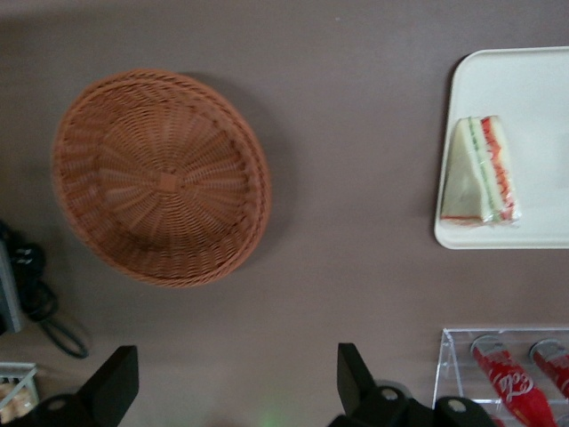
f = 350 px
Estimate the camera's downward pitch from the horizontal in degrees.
70°
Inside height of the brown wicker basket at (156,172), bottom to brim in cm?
4 centimetres
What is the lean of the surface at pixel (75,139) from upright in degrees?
32°
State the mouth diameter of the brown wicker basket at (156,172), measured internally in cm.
27 centimetres
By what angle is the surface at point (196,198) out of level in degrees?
1°
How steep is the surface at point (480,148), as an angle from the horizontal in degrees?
48°
